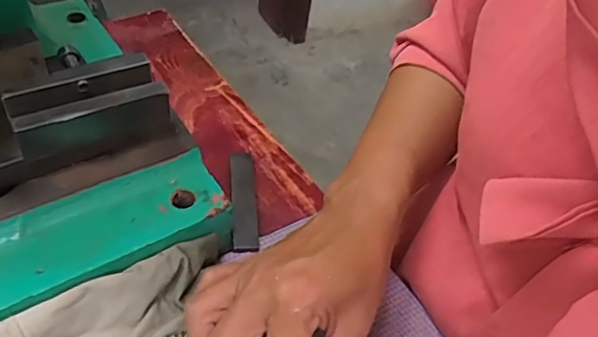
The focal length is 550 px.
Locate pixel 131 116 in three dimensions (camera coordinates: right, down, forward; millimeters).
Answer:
(-99, -31, 325)

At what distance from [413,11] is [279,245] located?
6.363 feet

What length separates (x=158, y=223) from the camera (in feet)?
1.079

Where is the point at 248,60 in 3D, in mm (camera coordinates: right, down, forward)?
(-165, -354, 1797)

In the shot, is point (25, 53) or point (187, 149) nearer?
point (25, 53)

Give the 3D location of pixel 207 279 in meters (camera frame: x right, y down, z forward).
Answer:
(-0.051, 0.062, 0.310)

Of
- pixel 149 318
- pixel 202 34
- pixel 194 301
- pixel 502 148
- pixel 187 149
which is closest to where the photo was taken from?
pixel 502 148

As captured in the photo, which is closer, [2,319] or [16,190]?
[2,319]

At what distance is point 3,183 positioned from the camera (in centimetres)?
31.3

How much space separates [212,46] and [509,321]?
169.3 centimetres

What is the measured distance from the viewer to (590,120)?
0.654ft

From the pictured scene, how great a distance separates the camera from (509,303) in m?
0.272

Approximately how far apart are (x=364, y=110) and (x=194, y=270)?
1373 millimetres

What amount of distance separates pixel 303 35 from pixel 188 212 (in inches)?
64.32

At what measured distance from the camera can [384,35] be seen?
1972mm

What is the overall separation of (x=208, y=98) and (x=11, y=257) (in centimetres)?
23.8

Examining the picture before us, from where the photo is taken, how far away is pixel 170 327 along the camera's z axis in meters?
0.324

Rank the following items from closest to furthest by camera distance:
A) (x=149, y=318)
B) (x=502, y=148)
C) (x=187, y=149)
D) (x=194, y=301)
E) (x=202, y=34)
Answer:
(x=502, y=148)
(x=194, y=301)
(x=149, y=318)
(x=187, y=149)
(x=202, y=34)

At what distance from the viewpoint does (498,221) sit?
9.63 inches

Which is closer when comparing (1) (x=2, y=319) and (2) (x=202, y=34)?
(1) (x=2, y=319)

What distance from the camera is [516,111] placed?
25.8 centimetres

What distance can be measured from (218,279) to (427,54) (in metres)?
0.223

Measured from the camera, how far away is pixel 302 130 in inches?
62.55
